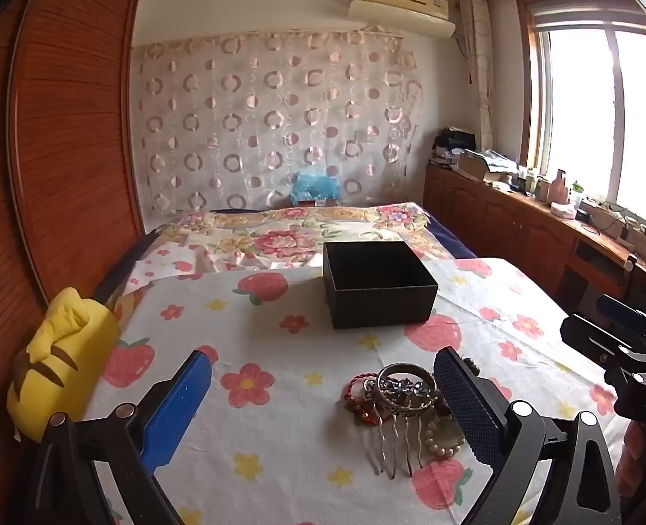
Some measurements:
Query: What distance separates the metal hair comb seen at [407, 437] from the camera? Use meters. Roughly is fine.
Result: About 0.20 meters.
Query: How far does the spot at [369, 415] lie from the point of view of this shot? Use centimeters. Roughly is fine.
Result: 22 centimeters, roughly.
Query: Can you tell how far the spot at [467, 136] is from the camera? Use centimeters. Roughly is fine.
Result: Around 188 centimeters.
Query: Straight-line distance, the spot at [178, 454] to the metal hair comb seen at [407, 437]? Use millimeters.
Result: Around 202 millimeters, point to point.
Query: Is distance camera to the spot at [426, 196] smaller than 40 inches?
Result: nope
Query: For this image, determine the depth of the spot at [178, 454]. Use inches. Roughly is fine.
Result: Depth: 7 inches.
